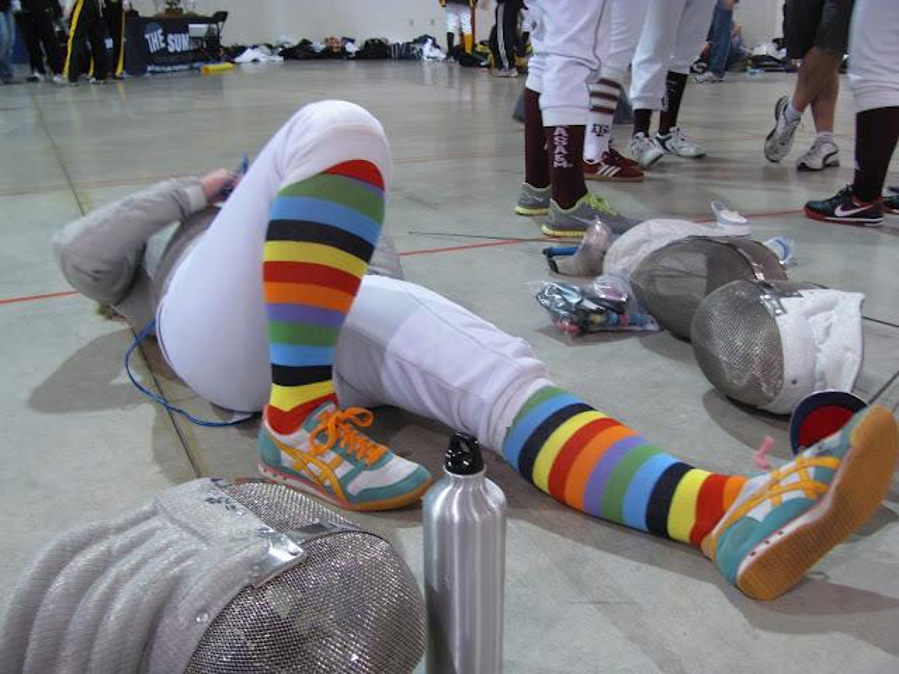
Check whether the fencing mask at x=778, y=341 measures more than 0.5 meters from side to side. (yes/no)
no
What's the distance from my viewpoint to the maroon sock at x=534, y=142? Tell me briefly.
The estimated depth of the maroon sock at x=534, y=142 from the camera is 3.47 meters.
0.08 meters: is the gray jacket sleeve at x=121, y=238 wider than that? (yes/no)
yes
